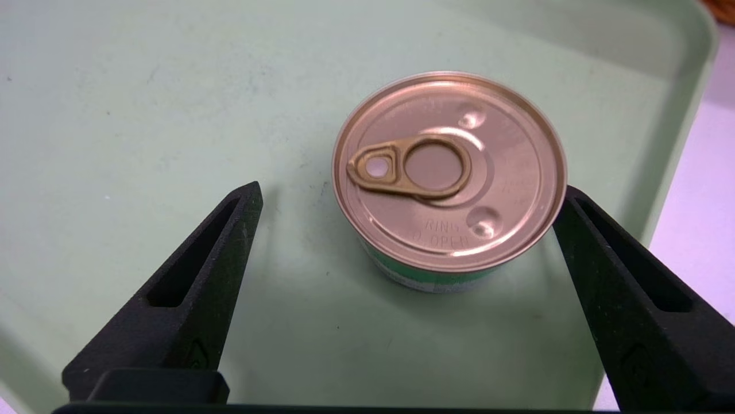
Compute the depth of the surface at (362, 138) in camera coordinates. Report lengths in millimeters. 115
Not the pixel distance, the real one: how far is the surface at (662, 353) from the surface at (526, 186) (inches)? 2.0
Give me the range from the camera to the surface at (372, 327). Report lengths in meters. 0.126
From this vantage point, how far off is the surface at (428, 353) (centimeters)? 12.1
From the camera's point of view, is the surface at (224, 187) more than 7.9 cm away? Yes
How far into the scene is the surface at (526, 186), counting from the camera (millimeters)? 103
